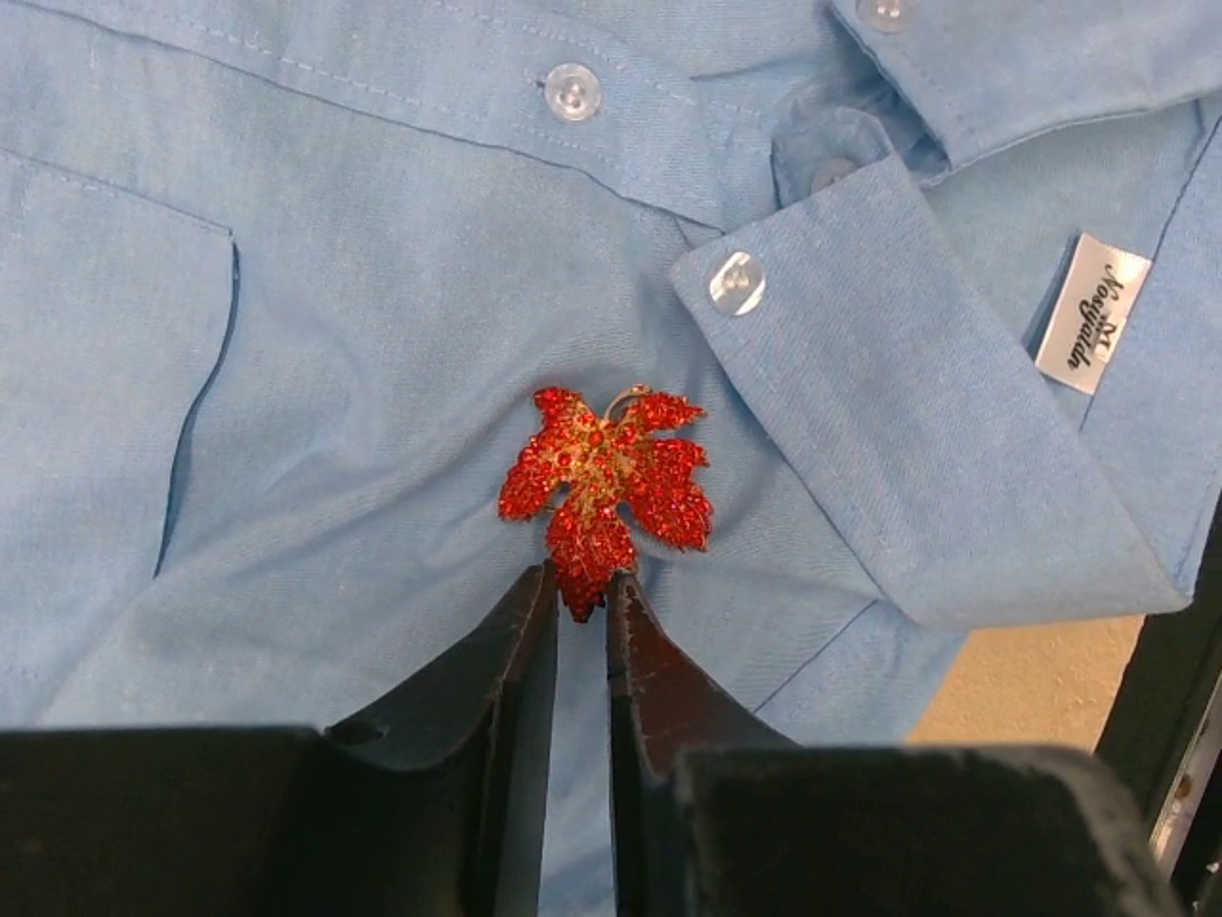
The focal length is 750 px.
Considering only the image's vertical axis, the way the red sparkly brooch lies from the shirt at (x=312, y=234) is down.
In the image, the shirt at (x=312, y=234) is, relative to the red sparkly brooch, on the left.
from the camera's view, the shirt at (x=312, y=234) is, relative to the button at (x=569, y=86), on the left.
Toward the button, the red sparkly brooch must move in the image in this vertical direction: up.
